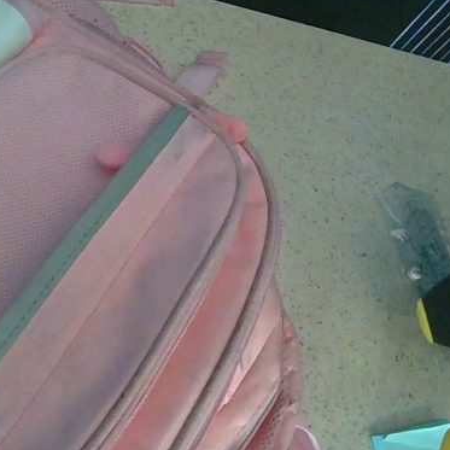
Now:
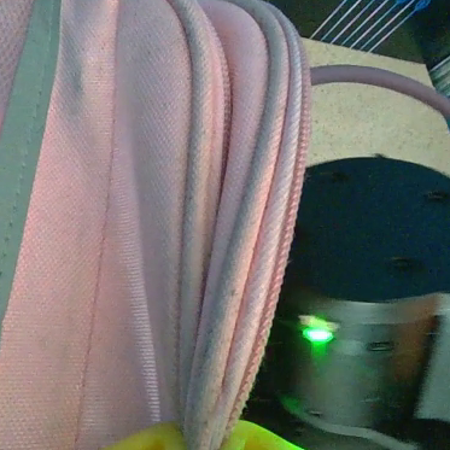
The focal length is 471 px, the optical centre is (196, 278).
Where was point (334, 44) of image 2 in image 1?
[414, 53]
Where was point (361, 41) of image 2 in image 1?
[441, 51]
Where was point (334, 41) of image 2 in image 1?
[414, 50]
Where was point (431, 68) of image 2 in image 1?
out of view
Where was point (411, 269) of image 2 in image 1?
moved
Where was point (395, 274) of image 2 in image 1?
moved
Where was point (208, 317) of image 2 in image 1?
moved
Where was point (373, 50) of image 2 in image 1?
out of view
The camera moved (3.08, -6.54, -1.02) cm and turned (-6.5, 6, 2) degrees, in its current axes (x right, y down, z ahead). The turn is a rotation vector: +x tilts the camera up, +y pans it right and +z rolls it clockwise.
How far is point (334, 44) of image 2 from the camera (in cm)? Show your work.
In image 1: (414, 53)
Lens distortion: small
With the camera's turn undone = (414, 53) rotated by (6.5, -6, -2) degrees = (359, -12)
Disparity in y = -12 - 44 = -56 px
Pixels from centre = -12 - 278 = -290 px
Depth = (focal length · move down - pixels from centre · move ahead) / disparity = (471 · (-6.54) - (-290) · (-1.02)) / (-56) = (-3080.34 - 295.8) / (-56) = -3376.14 / (-56) = 60.3 cm
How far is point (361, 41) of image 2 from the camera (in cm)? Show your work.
In image 1: (441, 51)
Lens distortion: small
With the camera's turn undone = (441, 51) rotated by (6.5, -6, -2) degrees = (386, -14)
Disparity in y = -14 - 41 = -55 px
Pixels from centre = -14 - 278 = -292 px
Depth = (focal length · move down - pixels from centre · move ahead) / disparity = (471 · (-6.54) - (-292) · (-1.02)) / (-55) = (-3080.34 - 297.84) / (-55) = -3378.18 / (-55) = 61.4 cm
